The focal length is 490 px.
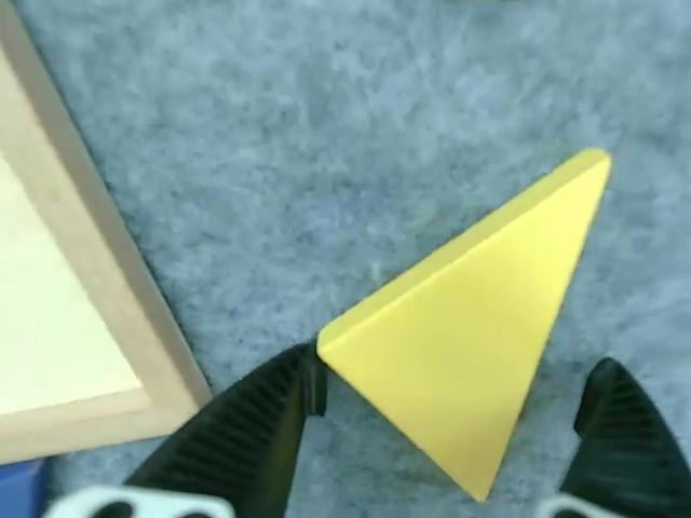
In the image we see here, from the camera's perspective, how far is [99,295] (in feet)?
0.315

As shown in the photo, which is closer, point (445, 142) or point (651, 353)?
point (445, 142)

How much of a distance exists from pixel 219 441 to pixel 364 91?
6.7 centimetres

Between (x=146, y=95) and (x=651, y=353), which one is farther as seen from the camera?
(x=651, y=353)

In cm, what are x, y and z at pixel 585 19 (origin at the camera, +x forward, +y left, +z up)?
(8.1, -3.8, 4.0)

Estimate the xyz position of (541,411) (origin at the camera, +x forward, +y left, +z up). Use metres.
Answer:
(0.125, -0.047, -0.039)

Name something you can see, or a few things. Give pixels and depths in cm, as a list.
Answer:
- yellow triangle (475, 324): 10.0 cm

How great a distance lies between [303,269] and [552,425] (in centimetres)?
7.9

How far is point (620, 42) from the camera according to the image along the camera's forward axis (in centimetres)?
8.2

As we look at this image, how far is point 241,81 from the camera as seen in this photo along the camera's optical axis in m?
0.085

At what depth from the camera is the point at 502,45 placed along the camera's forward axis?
0.270 feet

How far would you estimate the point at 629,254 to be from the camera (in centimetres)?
10.3

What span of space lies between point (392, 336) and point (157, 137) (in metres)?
0.059

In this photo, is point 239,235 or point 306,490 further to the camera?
point 306,490

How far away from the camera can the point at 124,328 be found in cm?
10.0

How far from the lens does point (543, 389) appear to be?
0.122 metres

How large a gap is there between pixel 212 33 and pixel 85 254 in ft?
0.152

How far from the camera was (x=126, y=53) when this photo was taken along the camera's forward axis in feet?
0.272
